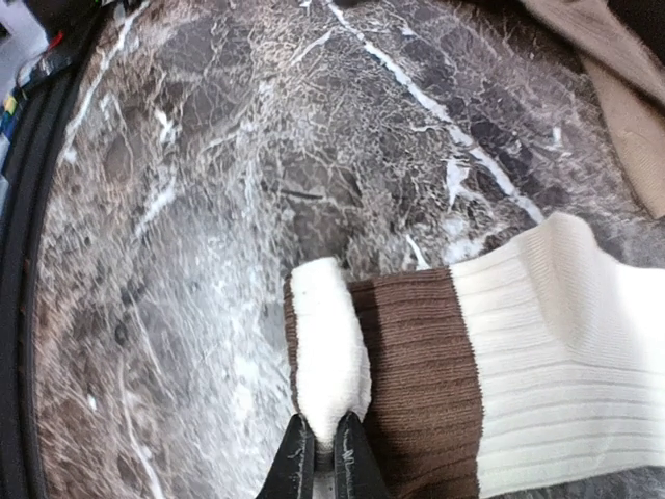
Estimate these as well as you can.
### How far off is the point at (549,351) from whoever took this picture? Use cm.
9.4 cm

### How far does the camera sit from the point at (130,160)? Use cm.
15.9 cm

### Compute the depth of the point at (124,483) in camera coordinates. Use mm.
101 mm

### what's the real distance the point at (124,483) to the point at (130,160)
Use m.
0.148 m

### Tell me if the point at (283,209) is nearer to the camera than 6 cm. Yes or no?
no

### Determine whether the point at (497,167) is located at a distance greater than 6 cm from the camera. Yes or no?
yes

